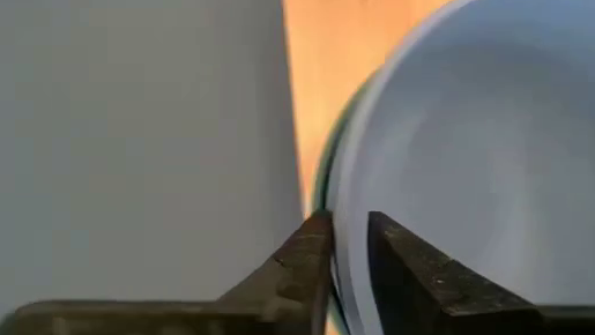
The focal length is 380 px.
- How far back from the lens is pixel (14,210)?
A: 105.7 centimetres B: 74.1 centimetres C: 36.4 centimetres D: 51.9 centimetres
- C
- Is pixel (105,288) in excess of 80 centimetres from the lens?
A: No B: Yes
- A
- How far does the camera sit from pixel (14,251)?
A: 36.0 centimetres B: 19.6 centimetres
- A
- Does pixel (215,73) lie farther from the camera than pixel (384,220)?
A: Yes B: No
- A
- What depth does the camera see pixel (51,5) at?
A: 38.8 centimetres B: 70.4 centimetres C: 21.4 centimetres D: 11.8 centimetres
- A
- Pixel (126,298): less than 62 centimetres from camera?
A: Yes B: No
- A
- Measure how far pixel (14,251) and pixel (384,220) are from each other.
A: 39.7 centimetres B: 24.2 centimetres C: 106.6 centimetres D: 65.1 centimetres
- A
